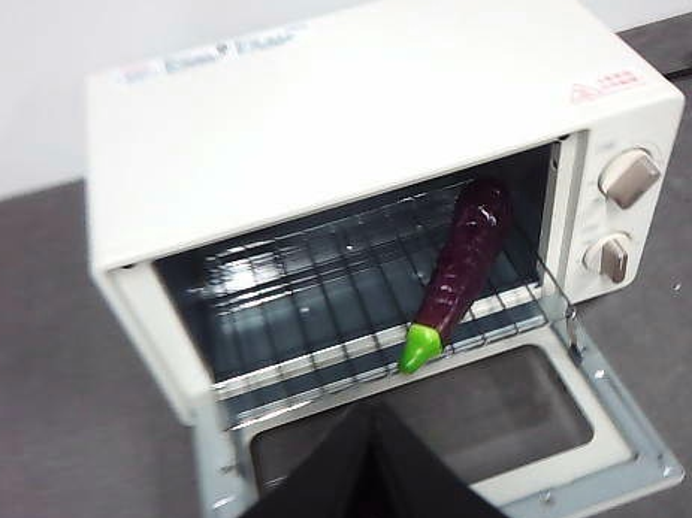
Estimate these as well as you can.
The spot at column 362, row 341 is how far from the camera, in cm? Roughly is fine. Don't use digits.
fifty-one centimetres
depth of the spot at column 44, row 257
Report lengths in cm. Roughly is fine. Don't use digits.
sixty-nine centimetres
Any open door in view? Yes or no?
yes
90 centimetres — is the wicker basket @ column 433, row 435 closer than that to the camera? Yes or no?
no wicker basket visible
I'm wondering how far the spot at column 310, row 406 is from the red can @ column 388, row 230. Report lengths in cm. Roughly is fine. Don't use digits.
not visible
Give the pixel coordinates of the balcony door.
no balcony door in view
